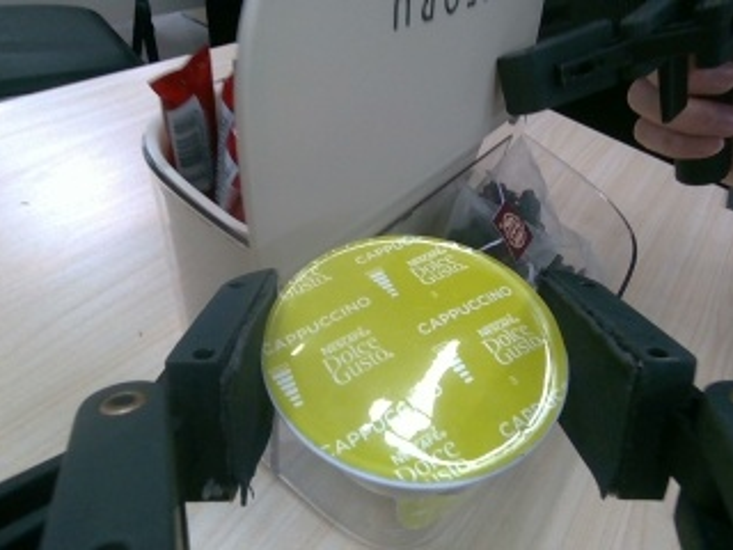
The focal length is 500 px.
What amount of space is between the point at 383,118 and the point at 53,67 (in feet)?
3.40

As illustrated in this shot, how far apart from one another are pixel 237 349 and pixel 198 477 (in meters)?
0.02

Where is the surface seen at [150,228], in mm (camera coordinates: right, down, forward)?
(-144, -31, 327)

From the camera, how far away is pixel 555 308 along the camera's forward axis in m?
0.09

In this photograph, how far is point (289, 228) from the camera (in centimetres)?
13.7

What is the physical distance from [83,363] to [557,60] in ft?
0.85

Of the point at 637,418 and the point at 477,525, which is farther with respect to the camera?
the point at 477,525

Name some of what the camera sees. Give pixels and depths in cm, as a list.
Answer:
- organizer [333, 138]: 13.6 cm
- capsule [413, 354]: 7.5 cm

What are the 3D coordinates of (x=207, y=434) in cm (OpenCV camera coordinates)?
(-2.1, 2.1, 6.6)

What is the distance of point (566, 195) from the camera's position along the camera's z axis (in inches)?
9.37

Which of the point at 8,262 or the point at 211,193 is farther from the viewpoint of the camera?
the point at 8,262

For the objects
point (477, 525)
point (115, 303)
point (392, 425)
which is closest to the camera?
point (392, 425)

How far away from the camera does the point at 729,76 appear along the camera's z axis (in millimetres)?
216

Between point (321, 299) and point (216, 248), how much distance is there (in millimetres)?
78

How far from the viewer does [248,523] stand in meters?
0.21

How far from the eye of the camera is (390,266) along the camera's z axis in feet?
0.29

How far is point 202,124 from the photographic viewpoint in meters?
0.15

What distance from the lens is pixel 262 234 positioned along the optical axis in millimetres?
129
